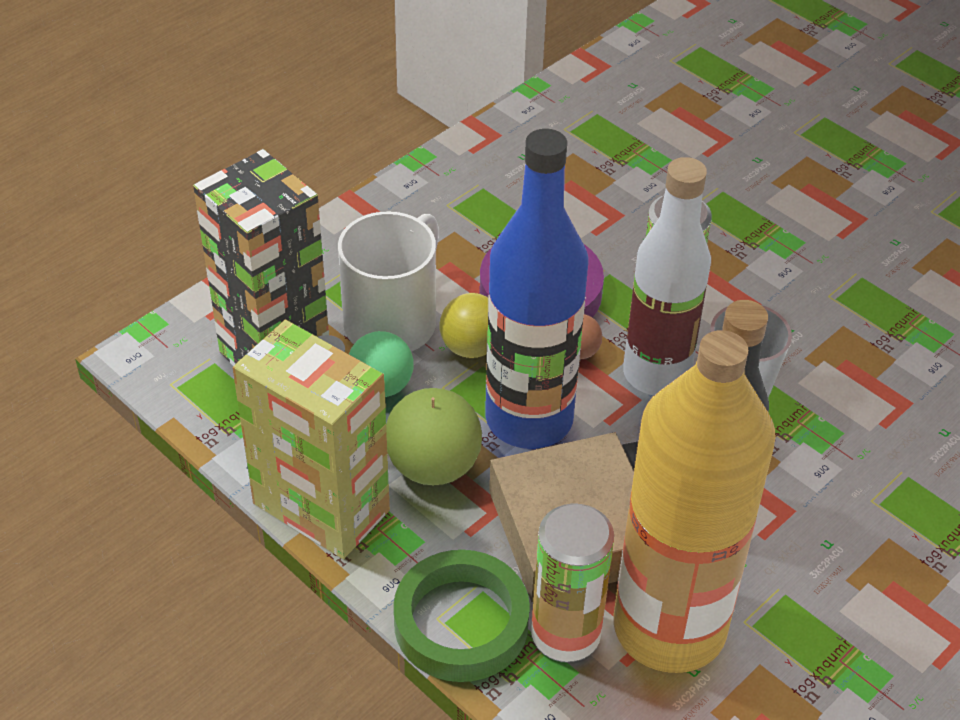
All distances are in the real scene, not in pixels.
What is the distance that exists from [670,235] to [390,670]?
1.146 meters

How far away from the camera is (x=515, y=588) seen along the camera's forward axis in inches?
46.78

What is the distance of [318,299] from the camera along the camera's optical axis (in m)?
1.308

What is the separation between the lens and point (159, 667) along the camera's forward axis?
2.204 metres

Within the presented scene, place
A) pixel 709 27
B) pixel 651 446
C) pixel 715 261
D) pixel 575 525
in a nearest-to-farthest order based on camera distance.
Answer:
pixel 651 446
pixel 575 525
pixel 715 261
pixel 709 27

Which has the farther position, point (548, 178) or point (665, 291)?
point (665, 291)

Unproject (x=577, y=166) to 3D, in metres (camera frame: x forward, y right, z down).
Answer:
(1.557, 0.097, -0.193)

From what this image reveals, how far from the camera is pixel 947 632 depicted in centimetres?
119.6

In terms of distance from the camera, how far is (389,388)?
4.322ft

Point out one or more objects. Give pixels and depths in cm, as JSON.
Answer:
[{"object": "ball", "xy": [386, 358], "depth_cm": 130.8}]

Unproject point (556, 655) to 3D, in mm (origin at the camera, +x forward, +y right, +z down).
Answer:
(1164, 57, 221)

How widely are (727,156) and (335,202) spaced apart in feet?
1.304

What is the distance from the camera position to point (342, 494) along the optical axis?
1176 millimetres

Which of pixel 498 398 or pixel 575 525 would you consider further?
pixel 498 398

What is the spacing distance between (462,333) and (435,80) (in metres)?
1.703

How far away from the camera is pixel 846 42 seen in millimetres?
1704

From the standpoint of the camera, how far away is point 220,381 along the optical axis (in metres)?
1.357

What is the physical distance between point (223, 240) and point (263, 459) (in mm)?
180
